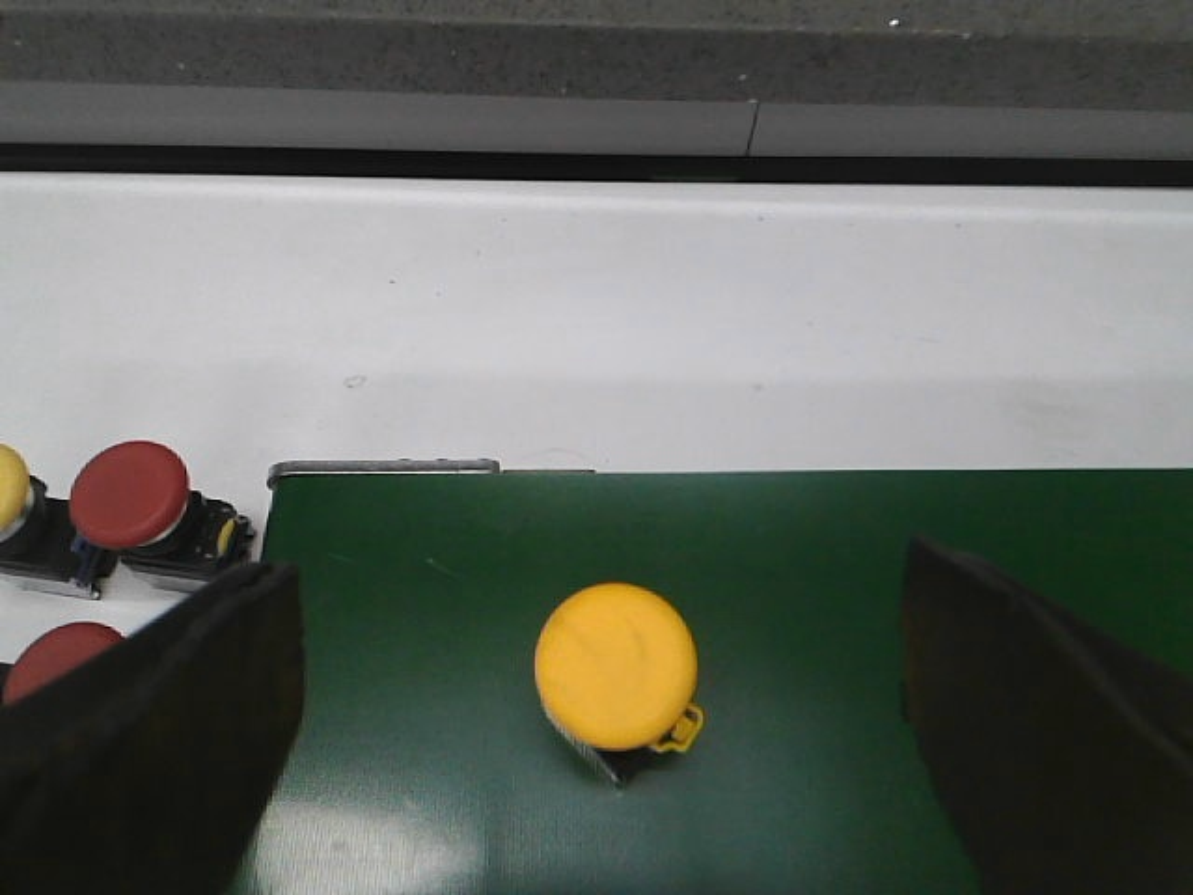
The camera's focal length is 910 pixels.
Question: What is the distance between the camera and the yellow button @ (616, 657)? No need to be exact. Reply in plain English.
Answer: Measured from the camera, the yellow button @ (616, 657) is 24 centimeters away.

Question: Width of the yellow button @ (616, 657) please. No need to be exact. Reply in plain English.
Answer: Width-wise, the yellow button @ (616, 657) comes in at 4 centimeters.

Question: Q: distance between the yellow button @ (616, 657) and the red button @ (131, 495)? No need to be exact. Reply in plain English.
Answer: The yellow button @ (616, 657) and the red button @ (131, 495) sit about 17 centimeters from each other.

